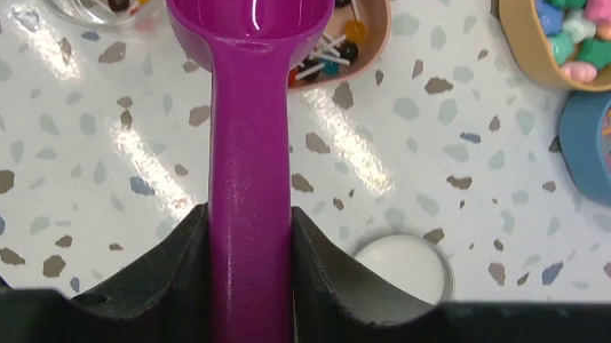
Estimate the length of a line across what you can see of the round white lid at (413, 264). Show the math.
Actual size ≈ 7.2 cm
Edges: (371, 242), (452, 286)
Size in the image = √((452 - 371)² + (286 - 242)²) = 92 px
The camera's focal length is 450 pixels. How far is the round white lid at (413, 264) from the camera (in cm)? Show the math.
Depth = focal length · actual size / size in the image = 450 · 7.2 / 92 = 35.2 cm
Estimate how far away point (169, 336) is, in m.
0.067
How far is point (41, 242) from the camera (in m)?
0.324
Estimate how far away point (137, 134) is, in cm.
31.6
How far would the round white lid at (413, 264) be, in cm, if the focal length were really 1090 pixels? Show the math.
Depth = focal length · actual size / size in the image = 1090 · 7.2 / 92 = 85.3 cm
